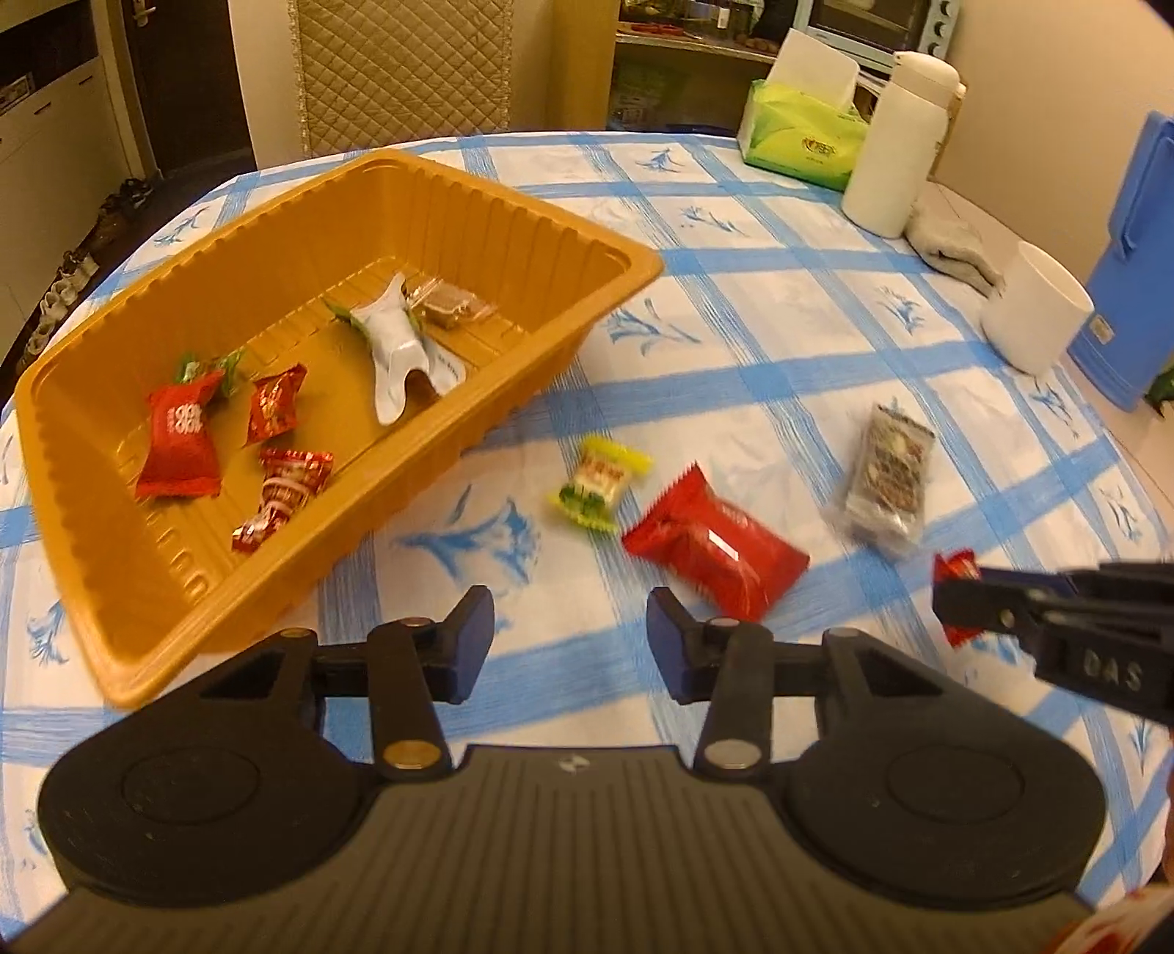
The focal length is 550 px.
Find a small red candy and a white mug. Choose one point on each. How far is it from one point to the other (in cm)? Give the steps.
Small red candy: pixel (690, 531), depth ≈ 19.6 cm
White mug: pixel (1033, 319), depth ≈ 29.6 cm
Offset across the image ≈ 33.5 cm
Depth offset = 29.6 − 19.6 = 10.0 cm
Total distance = √(offset across the image² + depth offset²) = √(33.5² + 10.0²) = 35.0 cm
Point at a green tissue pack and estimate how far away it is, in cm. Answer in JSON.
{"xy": [792, 133], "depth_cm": 43.7}
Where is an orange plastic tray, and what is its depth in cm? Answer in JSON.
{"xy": [152, 581], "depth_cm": 17.4}
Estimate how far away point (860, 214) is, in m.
0.422
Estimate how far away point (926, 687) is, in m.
0.068
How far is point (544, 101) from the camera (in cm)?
110.3
